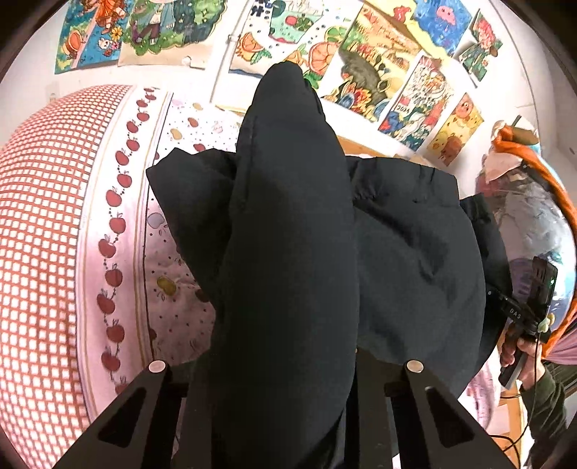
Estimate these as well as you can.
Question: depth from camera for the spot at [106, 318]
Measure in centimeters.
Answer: Approximately 13.0 cm.

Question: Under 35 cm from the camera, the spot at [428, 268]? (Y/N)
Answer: Y

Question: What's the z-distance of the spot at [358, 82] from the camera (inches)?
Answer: Somewhere near 20.2 in.

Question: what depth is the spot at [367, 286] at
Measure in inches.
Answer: 5.7 in.

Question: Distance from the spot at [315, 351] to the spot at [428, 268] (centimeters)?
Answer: It's about 15.3 cm.

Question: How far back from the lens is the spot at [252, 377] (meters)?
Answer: 0.059 m from the camera.

